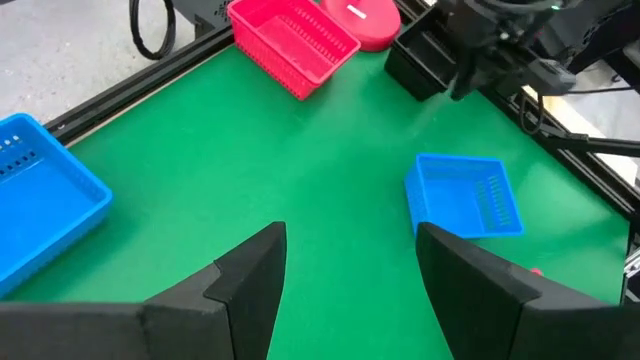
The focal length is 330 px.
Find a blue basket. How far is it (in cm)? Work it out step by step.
Pixel: (458, 189)
Endpoints: (407, 196), (513, 196)
Span in the image = 513 - 407 = 106 px
Real span ≈ 15.2 cm
Distance from the camera = focal length * real span / span in the image = 330 * 15.2 / 106 = 47.3 cm
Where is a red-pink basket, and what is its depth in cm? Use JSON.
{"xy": [290, 36], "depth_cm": 49.0}
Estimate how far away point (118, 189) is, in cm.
34.3
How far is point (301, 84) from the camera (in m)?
0.431
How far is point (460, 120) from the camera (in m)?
0.557
